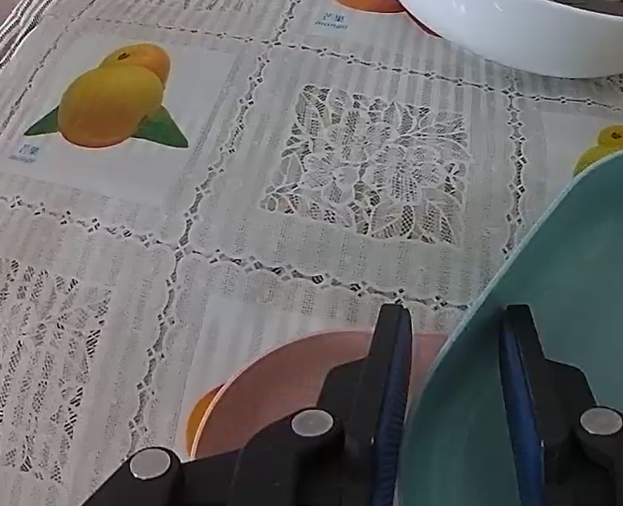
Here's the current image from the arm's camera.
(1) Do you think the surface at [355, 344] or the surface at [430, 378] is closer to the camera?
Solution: The surface at [430, 378], it seems.
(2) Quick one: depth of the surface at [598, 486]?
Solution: It's roughly 67 mm from the lens.
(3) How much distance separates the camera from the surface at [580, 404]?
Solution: It's roughly 81 mm from the lens.
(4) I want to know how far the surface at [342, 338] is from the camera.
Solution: The depth is 155 mm.
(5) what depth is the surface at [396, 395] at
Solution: That's 97 mm.
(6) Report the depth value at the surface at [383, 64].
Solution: The surface at [383, 64] sits about 251 mm away.
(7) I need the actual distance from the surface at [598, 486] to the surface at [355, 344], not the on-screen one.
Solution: Looks like 93 mm.
